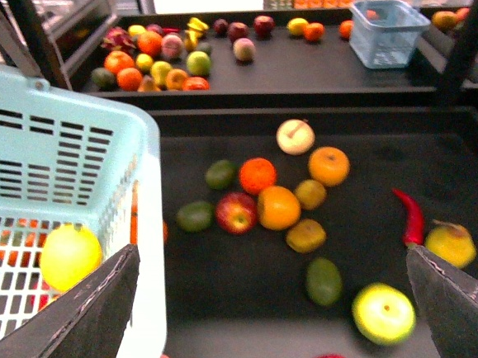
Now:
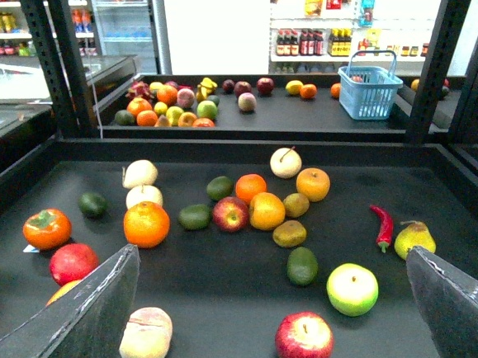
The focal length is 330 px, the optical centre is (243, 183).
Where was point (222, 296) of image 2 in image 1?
[234, 322]
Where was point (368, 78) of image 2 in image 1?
[386, 15]
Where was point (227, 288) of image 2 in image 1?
[239, 310]
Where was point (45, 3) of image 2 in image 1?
out of view
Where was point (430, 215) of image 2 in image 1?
[462, 200]
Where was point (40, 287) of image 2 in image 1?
hidden
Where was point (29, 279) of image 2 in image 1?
hidden
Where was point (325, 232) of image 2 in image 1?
[345, 228]
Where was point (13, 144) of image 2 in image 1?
out of view
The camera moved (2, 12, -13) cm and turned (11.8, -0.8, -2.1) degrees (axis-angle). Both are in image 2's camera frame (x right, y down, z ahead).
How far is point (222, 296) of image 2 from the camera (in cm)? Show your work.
Match in image 1: (234, 322)
Lens distortion: small
Corrected for the turn = (234, 322) rotated by (-11.8, 0.8, 2.1) degrees = (231, 410)
Parallax in y = 410 - 296 = 114 px
Pixels from centre = 410 - 183 = 227 px
Depth = (focal length × move down - pixels from centre × move ahead) / parallax = (330 × 12 - 227 × (-13)) / 114 = (3960 - (-2951)) / 114 = 6911 / 114 = 60.6 cm
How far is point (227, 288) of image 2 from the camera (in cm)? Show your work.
Match in image 1: (239, 310)
Lens distortion: small
Corrected for the turn = (239, 310) rotated by (-11.8, 0.8, 2.1) degrees = (237, 396)
Parallax in y = 396 - 288 = 108 px
Pixels from centre = 396 - 183 = 213 px
Depth = (focal length × move down - pixels from centre × move ahead) / parallax = (330 × 12 - 213 × (-13)) / 108 = (3960 - (-2769)) / 108 = 6729 / 108 = 62.3 cm
